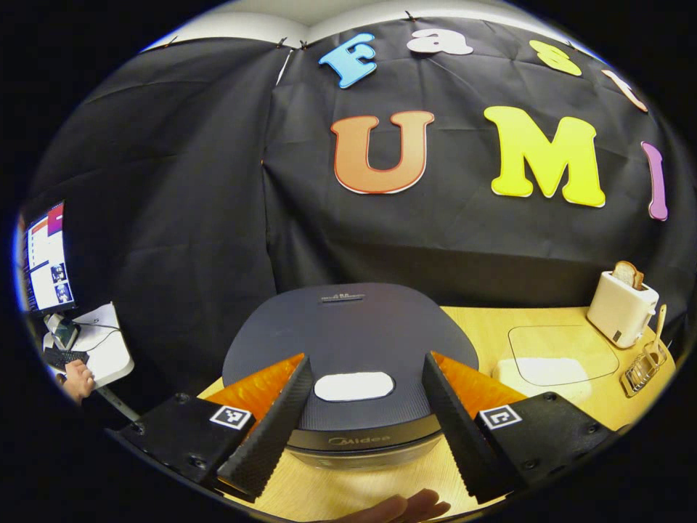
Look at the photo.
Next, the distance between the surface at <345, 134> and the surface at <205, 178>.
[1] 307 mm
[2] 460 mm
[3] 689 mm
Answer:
2
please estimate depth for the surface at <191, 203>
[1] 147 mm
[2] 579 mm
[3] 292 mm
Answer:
2
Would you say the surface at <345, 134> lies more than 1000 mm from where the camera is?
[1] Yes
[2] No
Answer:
2
